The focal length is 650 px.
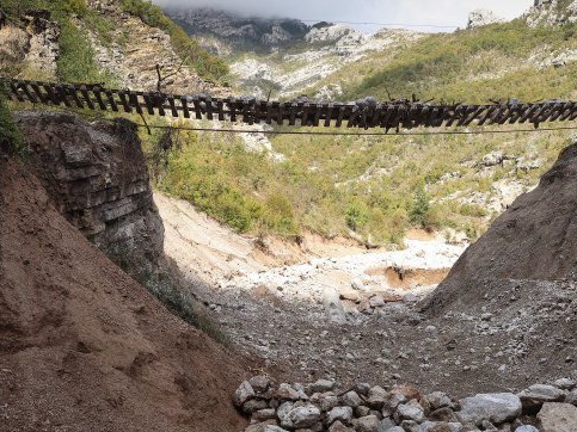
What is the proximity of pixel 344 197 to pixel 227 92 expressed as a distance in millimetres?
8463

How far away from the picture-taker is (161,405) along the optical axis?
24.0 feet

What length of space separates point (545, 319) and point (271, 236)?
14.5m

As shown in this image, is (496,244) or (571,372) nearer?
(571,372)

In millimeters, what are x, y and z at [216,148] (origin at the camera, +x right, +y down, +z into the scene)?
(-3050, -2926, 28769)

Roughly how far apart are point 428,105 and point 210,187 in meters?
13.9

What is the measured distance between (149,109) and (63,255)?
12.8 ft

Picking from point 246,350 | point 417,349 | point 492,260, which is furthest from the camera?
point 492,260

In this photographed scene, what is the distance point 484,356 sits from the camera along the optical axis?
36.3ft

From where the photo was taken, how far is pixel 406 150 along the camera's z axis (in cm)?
5698

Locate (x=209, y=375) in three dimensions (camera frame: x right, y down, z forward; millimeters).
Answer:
(-942, 1939, 8149)

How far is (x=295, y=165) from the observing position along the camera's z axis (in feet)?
110

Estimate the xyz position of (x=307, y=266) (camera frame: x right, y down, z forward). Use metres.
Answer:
(0.66, 1.69, 21.91)

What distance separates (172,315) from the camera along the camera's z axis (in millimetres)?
8950

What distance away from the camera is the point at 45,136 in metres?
9.70

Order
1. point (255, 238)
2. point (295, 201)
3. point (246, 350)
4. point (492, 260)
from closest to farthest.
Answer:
point (246, 350)
point (492, 260)
point (255, 238)
point (295, 201)

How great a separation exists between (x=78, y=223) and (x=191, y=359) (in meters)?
3.11

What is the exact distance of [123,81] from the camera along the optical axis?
26753 mm

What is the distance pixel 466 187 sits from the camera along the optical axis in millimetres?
45961

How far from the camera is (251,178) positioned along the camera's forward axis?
2753 centimetres

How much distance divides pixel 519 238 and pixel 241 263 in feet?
31.2

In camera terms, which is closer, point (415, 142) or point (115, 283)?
point (115, 283)

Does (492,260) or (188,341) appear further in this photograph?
(492,260)
